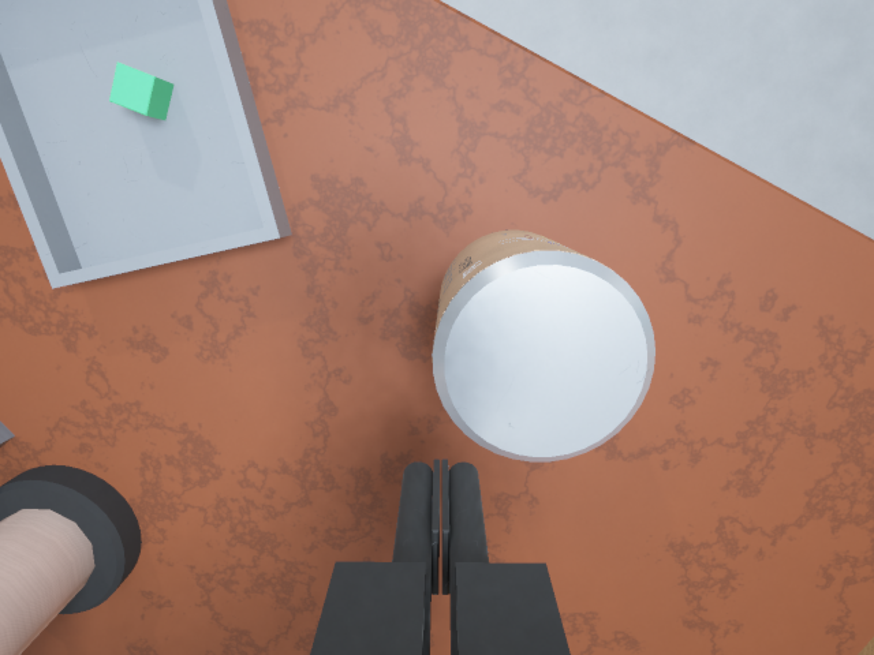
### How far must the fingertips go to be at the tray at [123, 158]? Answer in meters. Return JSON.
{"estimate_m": 0.232}

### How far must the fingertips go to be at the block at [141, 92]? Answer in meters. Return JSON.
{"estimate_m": 0.221}

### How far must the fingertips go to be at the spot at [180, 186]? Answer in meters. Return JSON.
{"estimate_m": 0.207}

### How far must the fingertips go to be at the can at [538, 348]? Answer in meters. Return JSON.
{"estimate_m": 0.053}

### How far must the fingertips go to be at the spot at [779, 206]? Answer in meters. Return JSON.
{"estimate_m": 0.227}

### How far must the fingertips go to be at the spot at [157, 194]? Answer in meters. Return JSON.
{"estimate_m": 0.214}

